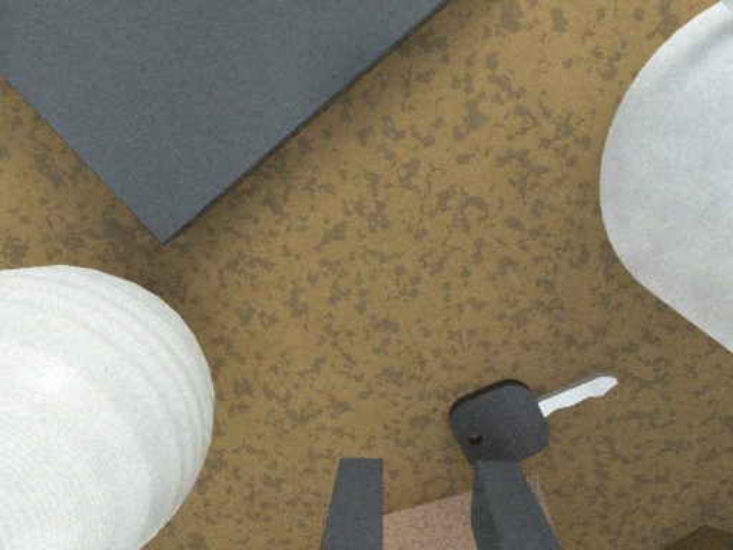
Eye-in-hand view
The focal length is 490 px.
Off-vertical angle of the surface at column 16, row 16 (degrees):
90
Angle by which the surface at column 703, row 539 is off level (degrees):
90
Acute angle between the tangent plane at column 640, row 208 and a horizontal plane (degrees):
88
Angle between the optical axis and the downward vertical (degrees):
18
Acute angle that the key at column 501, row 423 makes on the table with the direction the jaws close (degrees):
27
